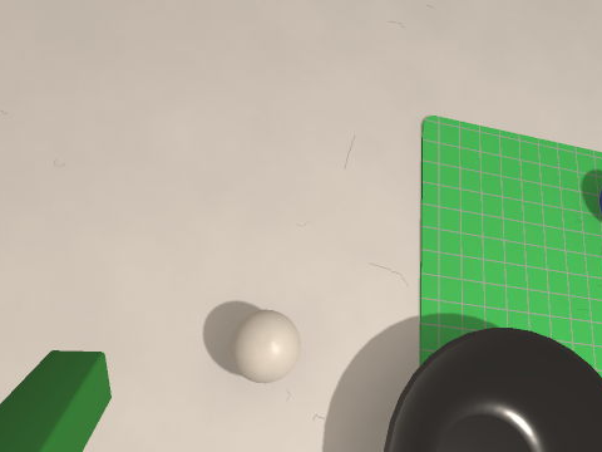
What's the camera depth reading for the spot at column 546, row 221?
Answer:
44.0 centimeters
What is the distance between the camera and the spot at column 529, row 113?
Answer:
47.3 centimeters
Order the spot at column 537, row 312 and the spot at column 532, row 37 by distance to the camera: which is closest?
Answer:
the spot at column 537, row 312
